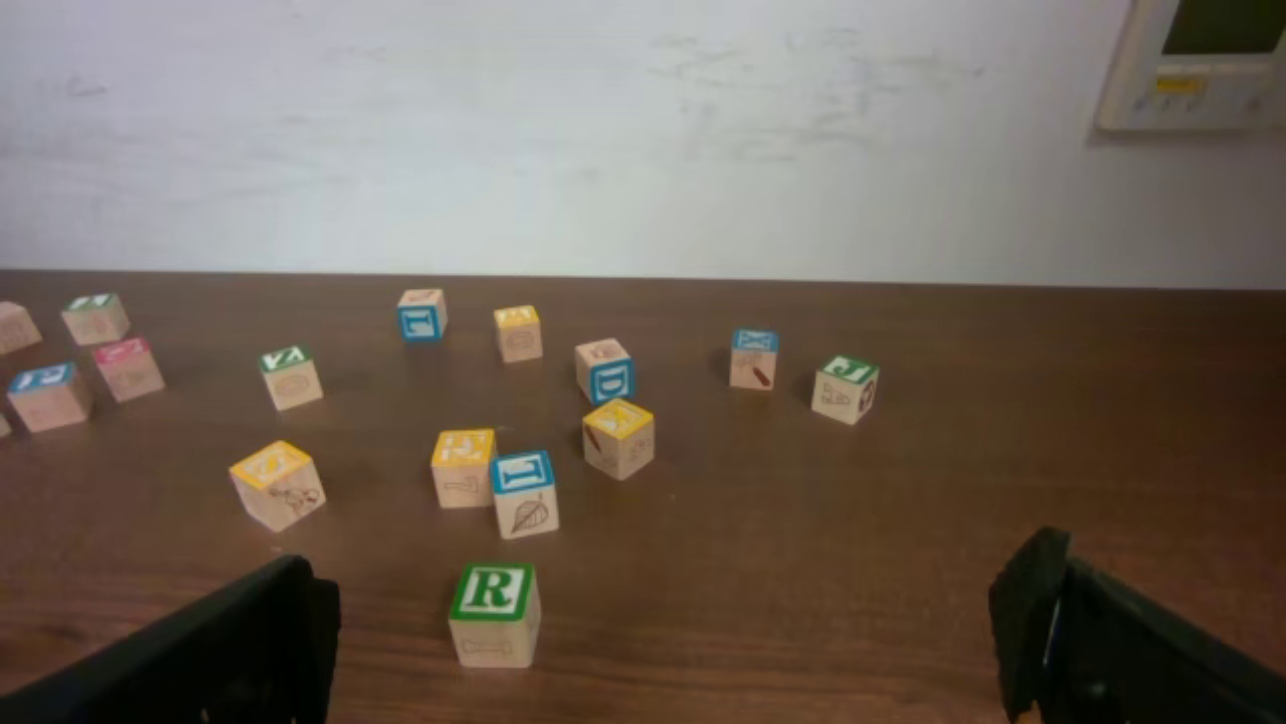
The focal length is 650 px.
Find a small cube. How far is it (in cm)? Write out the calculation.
Location: (846, 375)
Edges: (838, 419), (850, 358)
Size in the image = sqrt((850 - 838)^2 + (419 - 358)^2) = 62 px
Actual size: about 4.1 cm
Distance = focal length * actual size / size in the image = 650 * 4.1 / 62 = 43.0 cm
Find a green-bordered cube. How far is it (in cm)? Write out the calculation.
Location: (288, 369)
Edges: (282, 351), (299, 402)
Size in the image = sqrt((299 - 282)^2 + (402 - 351)^2) = 54 px
Actual size: about 3.7 cm
Distance = focal length * actual size / size in the image = 650 * 3.7 / 54 = 44.5 cm
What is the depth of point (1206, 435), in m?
0.401
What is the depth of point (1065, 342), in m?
0.506
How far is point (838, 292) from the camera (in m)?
0.591
